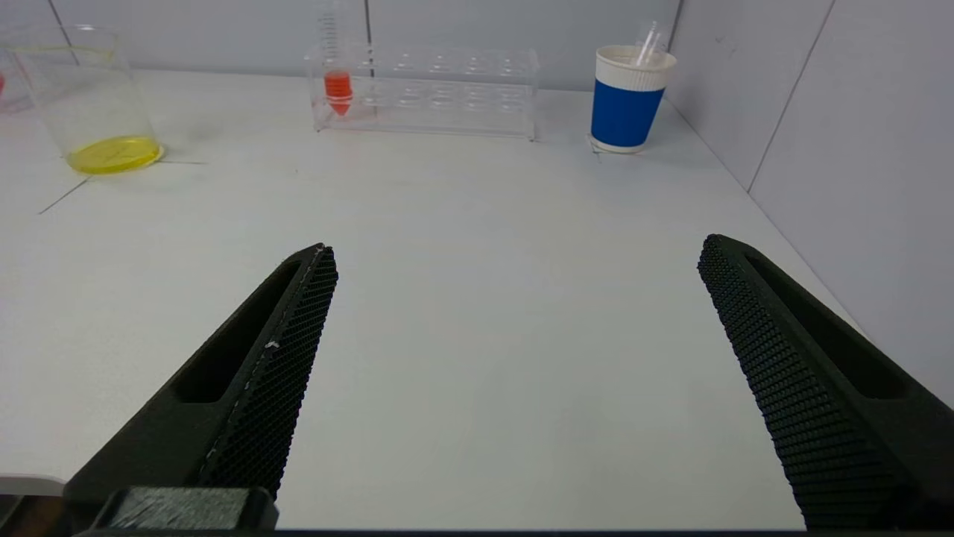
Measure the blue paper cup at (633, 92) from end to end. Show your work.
Real span ≈ 11.0 cm
Edges: (628, 152), (637, 47)
Apparent span = sqrt((637 - 628)^2 + (152 - 47)^2) = 105 px
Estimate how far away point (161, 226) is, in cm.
36.8
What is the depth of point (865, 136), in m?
0.320
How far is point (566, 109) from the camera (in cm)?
60.3
